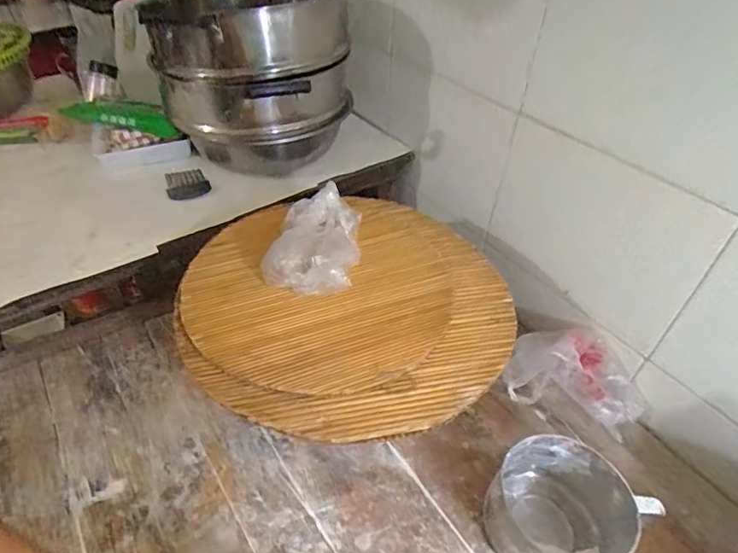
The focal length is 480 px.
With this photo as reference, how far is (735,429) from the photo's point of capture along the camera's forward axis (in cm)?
67.4

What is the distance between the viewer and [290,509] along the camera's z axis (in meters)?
0.579

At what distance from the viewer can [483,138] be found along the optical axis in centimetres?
97.2

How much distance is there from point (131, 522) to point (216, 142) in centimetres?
58.9

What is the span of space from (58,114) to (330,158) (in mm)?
604

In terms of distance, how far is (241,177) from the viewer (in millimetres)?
936

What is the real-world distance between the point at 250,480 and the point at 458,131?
0.719m

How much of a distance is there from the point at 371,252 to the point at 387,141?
638 millimetres

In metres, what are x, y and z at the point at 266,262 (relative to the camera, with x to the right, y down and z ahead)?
(-0.131, -0.018, 0.611)

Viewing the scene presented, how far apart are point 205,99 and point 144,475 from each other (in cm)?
56.3

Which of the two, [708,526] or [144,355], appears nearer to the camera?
[708,526]

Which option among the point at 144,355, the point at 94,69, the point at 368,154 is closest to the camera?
the point at 144,355

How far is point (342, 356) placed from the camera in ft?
1.833

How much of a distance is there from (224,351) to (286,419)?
4.46 inches

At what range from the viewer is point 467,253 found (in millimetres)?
748

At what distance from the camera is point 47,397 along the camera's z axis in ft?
2.176

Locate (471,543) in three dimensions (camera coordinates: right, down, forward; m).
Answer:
(0.120, 0.314, 0.566)

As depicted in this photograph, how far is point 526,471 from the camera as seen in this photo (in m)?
0.627

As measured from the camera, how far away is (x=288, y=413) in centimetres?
50.9

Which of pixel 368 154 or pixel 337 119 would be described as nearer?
pixel 337 119

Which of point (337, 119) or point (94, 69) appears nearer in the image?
point (337, 119)

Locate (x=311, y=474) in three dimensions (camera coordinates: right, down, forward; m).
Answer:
(-0.075, 0.257, 0.615)

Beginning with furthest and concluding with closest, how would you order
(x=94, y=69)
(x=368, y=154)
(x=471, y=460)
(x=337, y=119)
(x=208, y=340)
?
(x=368, y=154)
(x=94, y=69)
(x=337, y=119)
(x=471, y=460)
(x=208, y=340)
